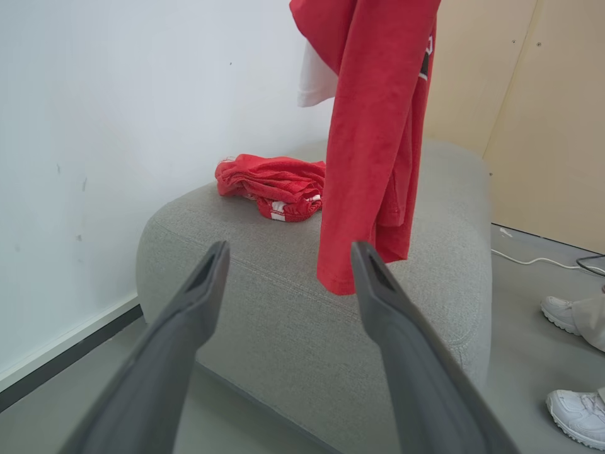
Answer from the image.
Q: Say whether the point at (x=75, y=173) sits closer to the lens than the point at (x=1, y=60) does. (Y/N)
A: N
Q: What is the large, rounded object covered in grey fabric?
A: An upholstered seat
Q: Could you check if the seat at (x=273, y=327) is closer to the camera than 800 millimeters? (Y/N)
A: Y
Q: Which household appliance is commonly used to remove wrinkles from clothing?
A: An iron
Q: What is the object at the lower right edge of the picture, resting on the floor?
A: It is a white shoe.
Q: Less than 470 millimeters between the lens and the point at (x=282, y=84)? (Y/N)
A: N
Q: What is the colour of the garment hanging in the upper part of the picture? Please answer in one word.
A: Red
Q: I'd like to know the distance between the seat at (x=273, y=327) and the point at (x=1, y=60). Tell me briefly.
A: It's about 509 millimeters.
